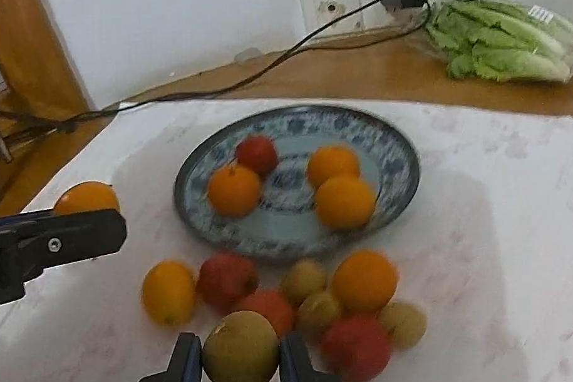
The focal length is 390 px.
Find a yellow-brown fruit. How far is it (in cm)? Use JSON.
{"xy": [240, 348], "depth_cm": 11.3}
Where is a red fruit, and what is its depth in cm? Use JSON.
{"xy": [354, 345], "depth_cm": 15.7}
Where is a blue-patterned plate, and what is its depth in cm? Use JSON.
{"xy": [285, 229], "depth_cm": 24.5}
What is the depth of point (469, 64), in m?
0.350
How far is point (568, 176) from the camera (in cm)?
21.5
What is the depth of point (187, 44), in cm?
47.9
